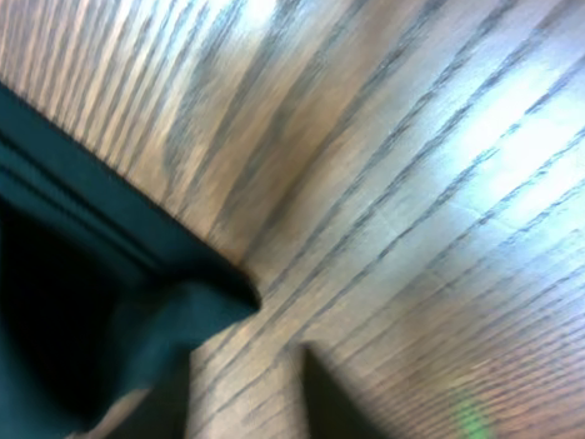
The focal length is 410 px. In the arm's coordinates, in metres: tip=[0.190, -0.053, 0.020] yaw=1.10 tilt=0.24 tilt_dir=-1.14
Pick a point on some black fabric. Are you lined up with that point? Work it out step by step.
Black fabric: at (39, 294)
Going straight down, the gripper lands at: (261, 271)
Gap right in the image ≈ -0.076 m
Gap up in the image ≈ -0.021 m
Image right, in the arm's axes = (cos(yaw), sin(yaw)) = (cos(1.10), sin(1.10)) = (0.454, 0.891)
Image up, in the arm's axes = (-sin(yaw), cos(yaw)) = (-0.891, 0.454)
Move = gap right × image right + gap up × image up = -0.076 × (0.454, 0.891) + (-0.021) × (-0.891, 0.454) = (-0.016, -0.077) m
Target = tip + move = (0.190, -0.053) + (-0.016, -0.077) = (0.174, -0.130) m
Length of the move = √((-0.016)² + (-0.077)²) = 0.079 m
Lined up (within 0.02 m)? 0.079 ≥ 0.02, so no
